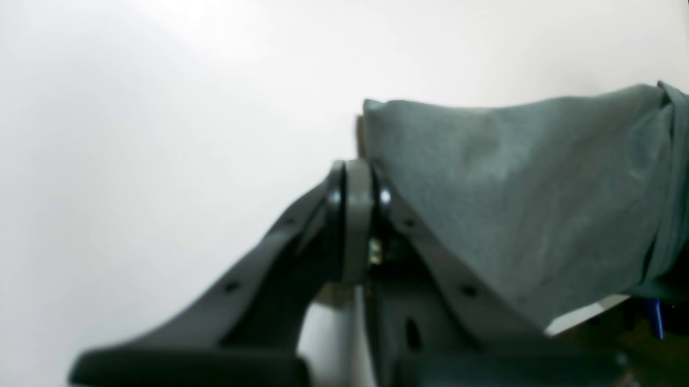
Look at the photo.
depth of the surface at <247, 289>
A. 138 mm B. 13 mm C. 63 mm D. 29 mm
C
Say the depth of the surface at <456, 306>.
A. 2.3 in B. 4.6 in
A
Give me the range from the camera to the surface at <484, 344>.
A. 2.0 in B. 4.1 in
A
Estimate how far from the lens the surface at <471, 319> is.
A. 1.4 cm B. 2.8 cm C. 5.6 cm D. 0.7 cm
C
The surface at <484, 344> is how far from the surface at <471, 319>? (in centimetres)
0.6 cm
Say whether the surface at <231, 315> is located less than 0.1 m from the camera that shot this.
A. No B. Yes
B
